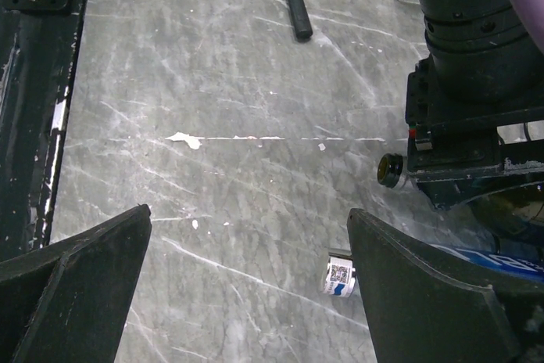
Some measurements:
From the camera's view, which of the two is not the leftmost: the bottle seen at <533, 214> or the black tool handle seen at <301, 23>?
The bottle.
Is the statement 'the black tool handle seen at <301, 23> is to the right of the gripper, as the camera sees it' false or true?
True.
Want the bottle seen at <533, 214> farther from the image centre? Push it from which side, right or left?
Left.
